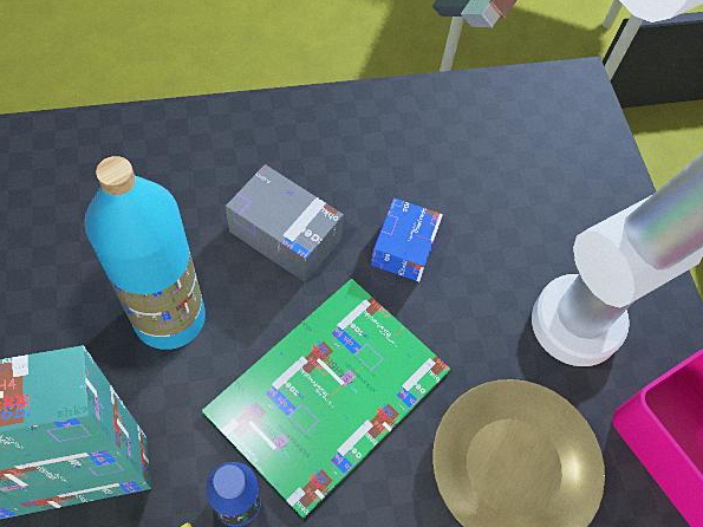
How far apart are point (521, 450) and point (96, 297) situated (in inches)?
21.43

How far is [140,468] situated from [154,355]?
163mm

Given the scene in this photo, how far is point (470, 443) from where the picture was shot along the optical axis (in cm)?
87.6

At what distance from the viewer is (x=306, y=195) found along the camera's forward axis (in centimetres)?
94.7

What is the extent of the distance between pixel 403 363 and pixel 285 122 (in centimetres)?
39.3

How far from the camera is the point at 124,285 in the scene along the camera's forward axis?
0.760m

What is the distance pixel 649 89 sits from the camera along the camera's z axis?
196.7 cm

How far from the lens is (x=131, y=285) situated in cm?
75.6

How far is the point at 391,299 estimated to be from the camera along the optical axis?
0.960 metres

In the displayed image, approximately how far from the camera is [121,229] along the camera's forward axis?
0.687m

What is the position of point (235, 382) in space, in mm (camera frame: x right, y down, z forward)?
(-135, 139, 887)

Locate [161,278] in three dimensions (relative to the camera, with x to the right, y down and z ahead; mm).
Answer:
(-189, 15, 756)

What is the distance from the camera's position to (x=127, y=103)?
3.530 feet

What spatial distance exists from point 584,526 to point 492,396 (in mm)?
172

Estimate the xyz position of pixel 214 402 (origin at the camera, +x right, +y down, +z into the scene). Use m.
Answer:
(-0.158, 0.160, 0.874)

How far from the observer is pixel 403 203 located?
0.975 m
